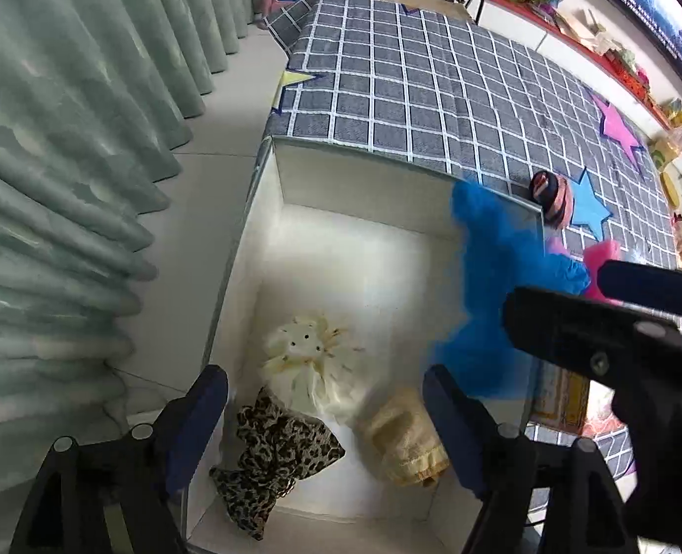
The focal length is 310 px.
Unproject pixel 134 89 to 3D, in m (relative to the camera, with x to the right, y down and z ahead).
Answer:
(-0.512, -0.488, 0.528)

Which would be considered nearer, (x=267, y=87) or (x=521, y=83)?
(x=521, y=83)

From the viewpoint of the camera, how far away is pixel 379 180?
0.679ft

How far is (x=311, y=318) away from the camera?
236 mm

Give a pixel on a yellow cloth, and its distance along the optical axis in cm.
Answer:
[406,442], 19.3 cm

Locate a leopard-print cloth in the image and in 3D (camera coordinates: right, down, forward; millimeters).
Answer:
[278,452], at (-43, 124, 186)

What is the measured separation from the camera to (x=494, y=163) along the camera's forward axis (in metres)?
0.306

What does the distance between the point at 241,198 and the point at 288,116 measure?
61.5 centimetres

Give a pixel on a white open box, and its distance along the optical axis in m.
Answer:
(357, 175), 0.206 m

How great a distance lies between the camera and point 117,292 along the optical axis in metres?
0.659

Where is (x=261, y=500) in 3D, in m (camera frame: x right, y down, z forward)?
(-0.054, 0.157, 0.166)

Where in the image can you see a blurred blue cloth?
(495, 288)

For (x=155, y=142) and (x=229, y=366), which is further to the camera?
(x=155, y=142)

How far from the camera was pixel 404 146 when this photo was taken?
29.7cm

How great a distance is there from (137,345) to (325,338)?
0.794 metres

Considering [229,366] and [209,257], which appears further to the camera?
[209,257]

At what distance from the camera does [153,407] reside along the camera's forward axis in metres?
0.703

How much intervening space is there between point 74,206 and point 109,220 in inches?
5.62

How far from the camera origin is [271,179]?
0.202 metres

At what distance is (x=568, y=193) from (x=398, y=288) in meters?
0.244

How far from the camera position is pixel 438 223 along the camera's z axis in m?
0.248
